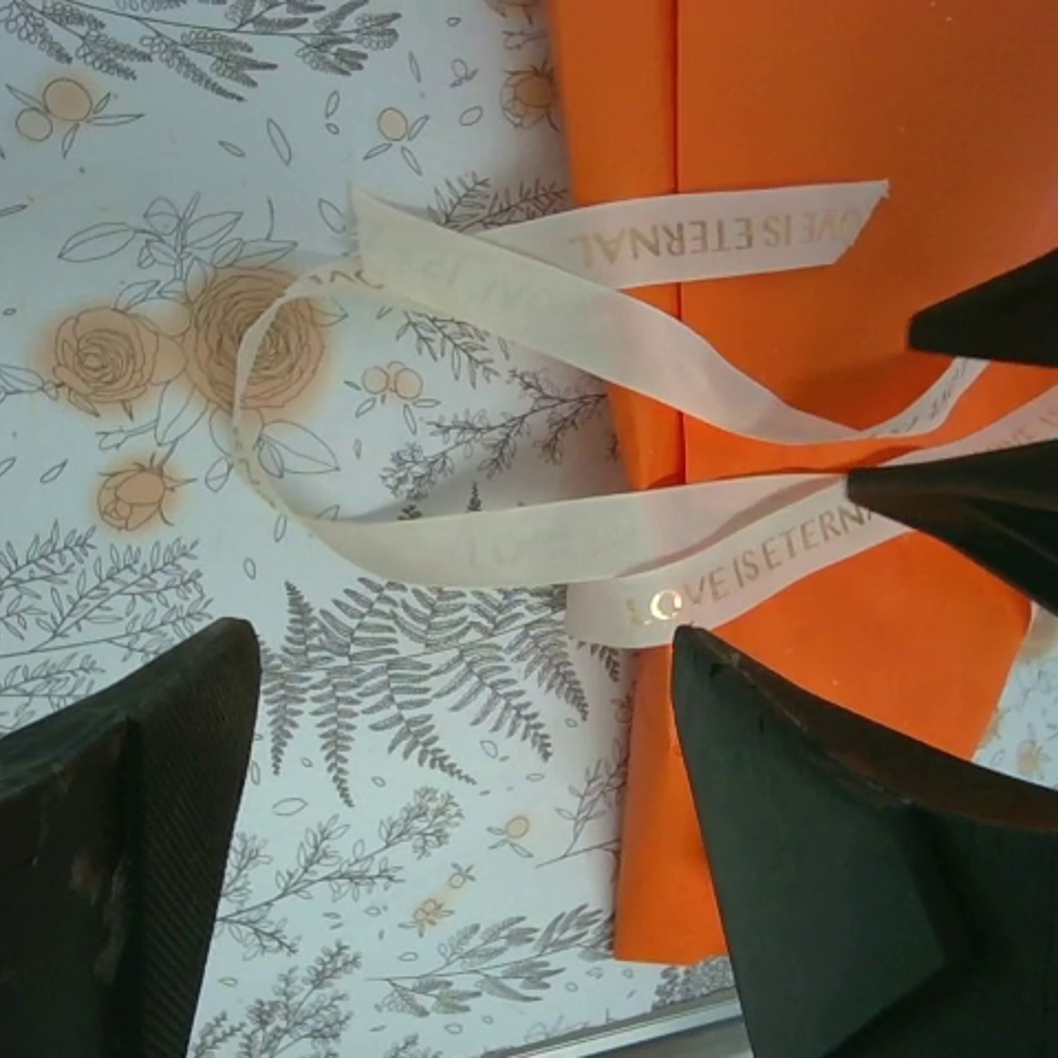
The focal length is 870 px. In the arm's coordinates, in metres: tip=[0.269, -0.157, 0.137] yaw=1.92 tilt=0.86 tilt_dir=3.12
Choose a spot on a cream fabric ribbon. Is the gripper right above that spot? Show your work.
Cream fabric ribbon: at (655, 560)
Going straight down, the gripper lands at: (306, 558)
Error right in the image ≈ 0.097 m
Error up in the image ≈ 0.000 m
Image right, in the arm's axes = (cos(yaw), sin(yaw)) = (cos(1.92), sin(1.92)) = (-0.342, 0.940)
Image up, in the arm's axes = (-sin(yaw), cos(yaw)) = (-0.940, -0.342)
Move = error right · image right + error up · image up = 0.097 · (-0.342, 0.940) + 0.000 · (-0.940, -0.342) = (-0.033, 0.091) m
New position = tip + move = (0.269, -0.157) + (-0.033, 0.091) = (0.236, -0.066) m
Distance to move = √((-0.033)² + 0.091²) = 0.097 m
Lined up (within 0.02 m)? 0.097 ≥ 0.02, so no
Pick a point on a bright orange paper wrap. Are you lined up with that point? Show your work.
Bright orange paper wrap: at (1008, 120)
Going straight down, the gripper lands at: (306, 558)
Error right in the image ≈ 0.229 m
Error up in the image ≈ 0.144 m
Image right, in the arm's axes = (cos(yaw), sin(yaw)) = (cos(1.92), sin(1.92)) = (-0.342, 0.940)
Image up, in the arm's axes = (-sin(yaw), cos(yaw)) = (-0.940, -0.342)
Move = error right · image right + error up · image up = 0.229 · (-0.342, 0.940) + 0.144 · (-0.940, -0.342) = (-0.214, 0.166) m
New position = tip + move = (0.269, -0.157) + (-0.214, 0.166) = (0.055, 0.009) m
Distance to move = √((-0.214)² + 0.166²) = 0.271 m
Lined up (within 0.02 m)? 0.271 ≥ 0.02, so no
